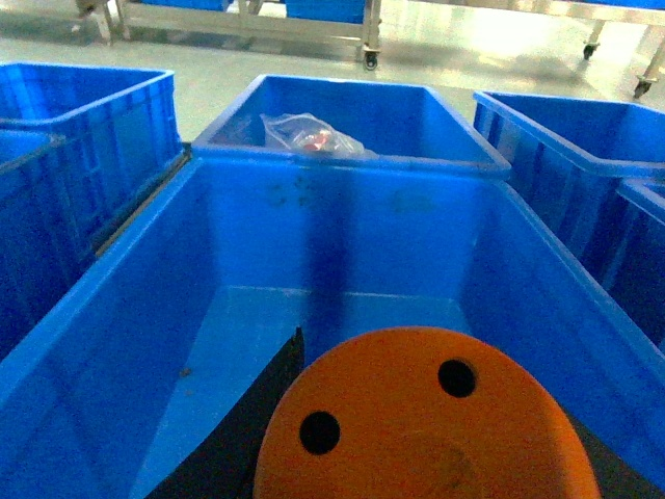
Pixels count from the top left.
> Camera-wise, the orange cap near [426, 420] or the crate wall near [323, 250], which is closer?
The orange cap.
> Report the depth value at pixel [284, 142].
0.627 m.
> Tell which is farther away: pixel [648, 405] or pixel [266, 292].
Pixel [266, 292].
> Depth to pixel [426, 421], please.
0.061 m.
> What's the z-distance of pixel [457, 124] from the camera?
0.614 m.
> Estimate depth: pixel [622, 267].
0.445 m.
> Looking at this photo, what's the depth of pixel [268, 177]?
0.425 m.
